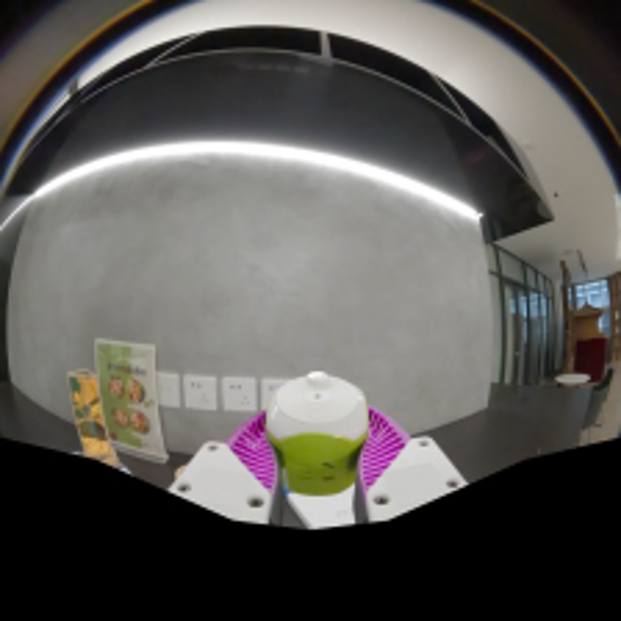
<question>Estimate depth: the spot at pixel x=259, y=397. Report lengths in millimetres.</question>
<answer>590 millimeters, roughly.</answer>
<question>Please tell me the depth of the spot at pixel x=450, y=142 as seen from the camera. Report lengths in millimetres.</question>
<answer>The depth is 552 millimeters.</answer>
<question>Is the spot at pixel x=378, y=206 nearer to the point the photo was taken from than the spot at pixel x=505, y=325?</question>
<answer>yes</answer>
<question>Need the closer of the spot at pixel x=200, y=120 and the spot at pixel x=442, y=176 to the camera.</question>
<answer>That would be the spot at pixel x=200, y=120.</answer>
